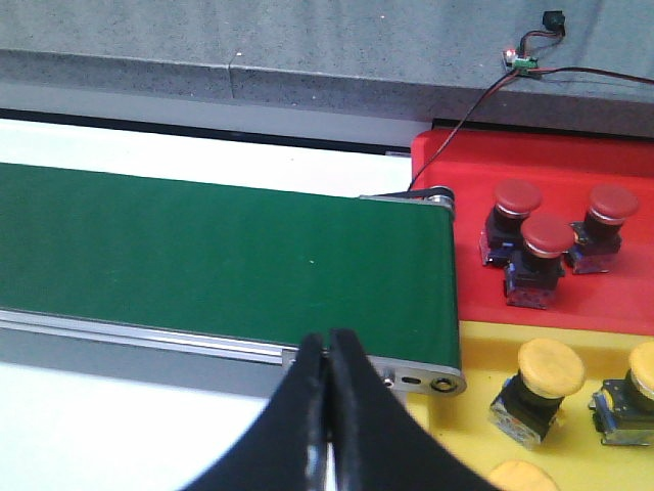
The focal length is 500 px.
Operator: Because of the red button near (x=518, y=196), which side of the frame is the risky lane, left or right?
Robot: right
Operator: Suppose a robot drags the red tray near (x=614, y=301) a little to the right. Relative to the image, is that toward the centre or away from the centre?
Robot: away from the centre
Operator: To centre the red button near (x=518, y=196) by extending the frame, which side should I extend, left or right?
Robot: right
